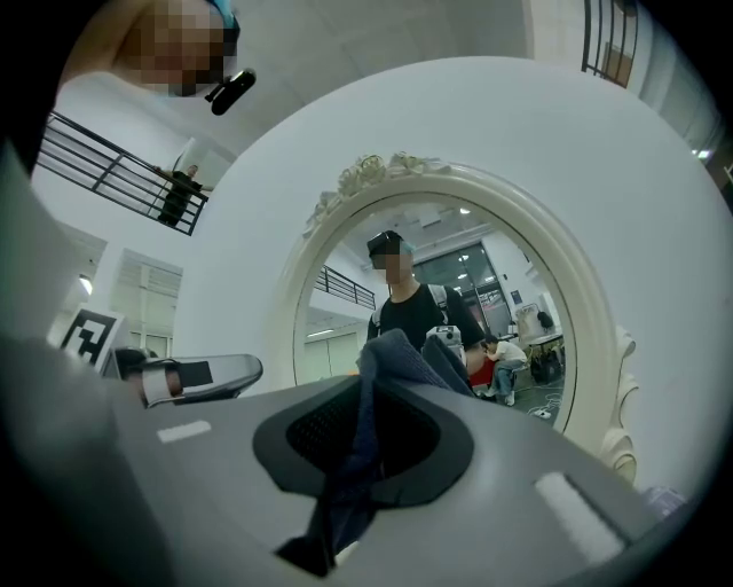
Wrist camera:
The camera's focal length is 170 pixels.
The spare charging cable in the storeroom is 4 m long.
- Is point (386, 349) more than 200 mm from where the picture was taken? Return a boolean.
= False
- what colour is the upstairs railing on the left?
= Black
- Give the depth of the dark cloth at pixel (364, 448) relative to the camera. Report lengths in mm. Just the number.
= 91
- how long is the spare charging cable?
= The spare charging cable is 4 m long.
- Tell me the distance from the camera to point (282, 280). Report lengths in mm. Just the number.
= 336
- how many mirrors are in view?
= One
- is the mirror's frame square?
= No, it's rounded
